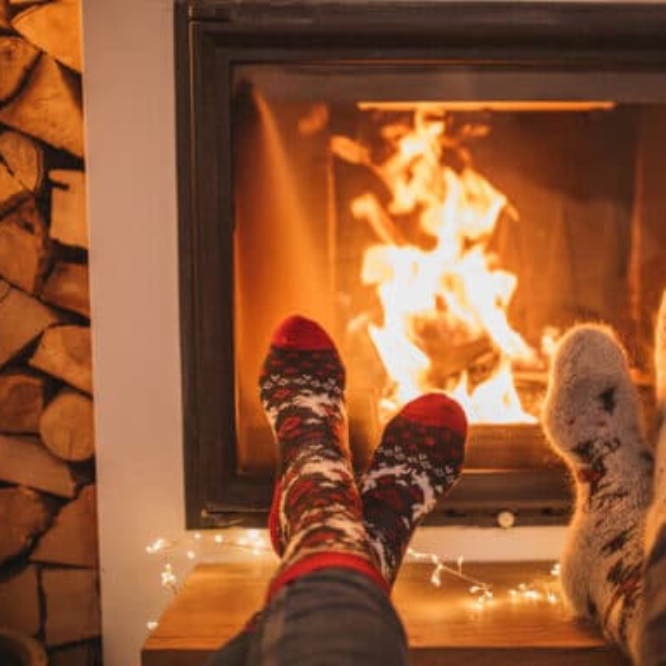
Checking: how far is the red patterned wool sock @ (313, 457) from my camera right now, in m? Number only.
1.25

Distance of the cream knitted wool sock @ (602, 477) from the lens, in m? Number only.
1.29

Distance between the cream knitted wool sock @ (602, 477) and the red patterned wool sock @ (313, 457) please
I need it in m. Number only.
0.29

